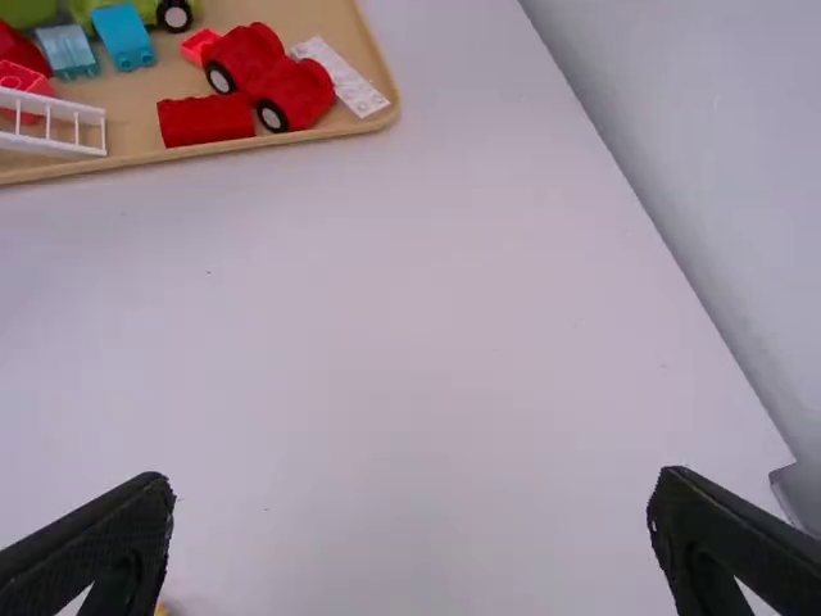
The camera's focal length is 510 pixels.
<question>Homework: given the wrist camera view, must the robot's hand move up or down to point directly at the white ladder located at [23, 99]?</question>
<answer>That's a move up.</answer>
<question>Homework: given the wrist camera view, must the robot's hand move up or down to point directly at the block located at [118, 25]?</question>
<answer>That's a move up.</answer>
<question>Homework: given the wrist camera view, must the robot's hand move up or down to point directly at the wooden tray located at [130, 95]?</question>
<answer>That's a move up.</answer>
<question>The wooden tray located at [130, 95]: how far in front of the fingers, along the direction the hand points? Measure in mm.</question>
<answer>347 mm or so.</answer>
<question>Determine the left-right offset of the wooden tray located at [130, 95] from the fingertips. Measure in mm.</question>
<answer>About 219 mm left.</answer>
